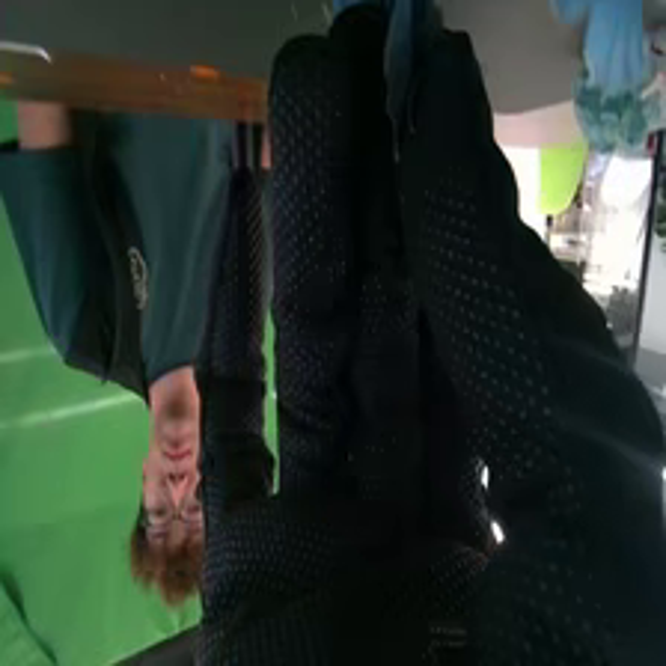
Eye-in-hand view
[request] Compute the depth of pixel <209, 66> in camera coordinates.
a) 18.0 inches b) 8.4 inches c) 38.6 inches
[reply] b
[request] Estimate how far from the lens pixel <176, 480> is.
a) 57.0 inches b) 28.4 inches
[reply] b
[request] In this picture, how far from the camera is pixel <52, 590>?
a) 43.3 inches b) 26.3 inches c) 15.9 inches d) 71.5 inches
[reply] a
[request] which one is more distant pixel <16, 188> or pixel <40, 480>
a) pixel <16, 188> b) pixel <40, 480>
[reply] b
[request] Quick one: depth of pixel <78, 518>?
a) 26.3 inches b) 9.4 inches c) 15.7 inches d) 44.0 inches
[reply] d
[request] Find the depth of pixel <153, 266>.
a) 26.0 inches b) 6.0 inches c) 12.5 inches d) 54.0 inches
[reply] a
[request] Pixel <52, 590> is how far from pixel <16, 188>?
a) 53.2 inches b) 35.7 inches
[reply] b
